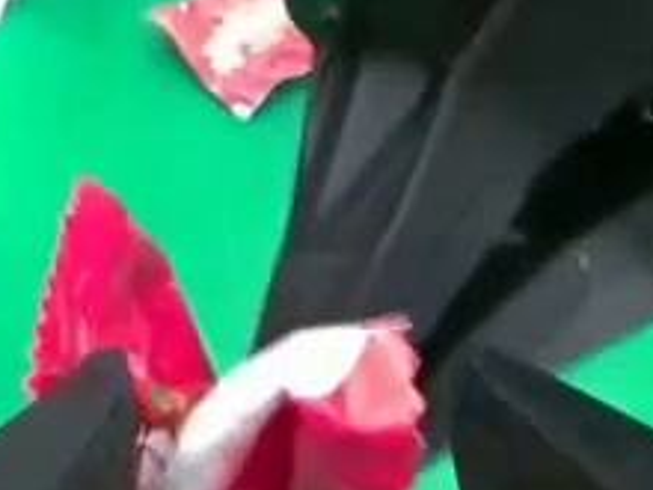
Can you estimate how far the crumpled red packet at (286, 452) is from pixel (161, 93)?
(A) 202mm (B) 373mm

(B) 373mm

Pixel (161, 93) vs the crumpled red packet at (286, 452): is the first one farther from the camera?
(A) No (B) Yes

(B) Yes

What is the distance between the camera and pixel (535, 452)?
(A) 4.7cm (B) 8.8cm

(B) 8.8cm

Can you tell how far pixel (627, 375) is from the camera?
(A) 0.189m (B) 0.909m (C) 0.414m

(C) 0.414m

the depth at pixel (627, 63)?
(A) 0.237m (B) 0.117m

(B) 0.117m

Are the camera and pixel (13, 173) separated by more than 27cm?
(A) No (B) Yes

(B) Yes

